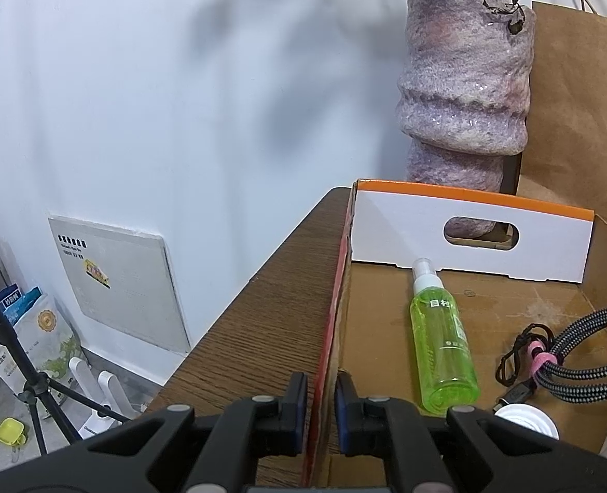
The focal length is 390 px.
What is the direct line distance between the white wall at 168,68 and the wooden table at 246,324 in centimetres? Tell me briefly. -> Best guess: 46 centimeters.
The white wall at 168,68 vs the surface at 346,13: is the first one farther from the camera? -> yes
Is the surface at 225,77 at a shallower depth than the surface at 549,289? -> no
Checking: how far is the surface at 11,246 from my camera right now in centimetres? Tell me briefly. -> Maybe 105 centimeters.
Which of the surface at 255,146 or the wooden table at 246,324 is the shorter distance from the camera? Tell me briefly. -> Should be the wooden table at 246,324.
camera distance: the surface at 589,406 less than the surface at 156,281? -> yes
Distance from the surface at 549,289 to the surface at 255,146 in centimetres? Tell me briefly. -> Roughly 42 centimeters in a straight line.
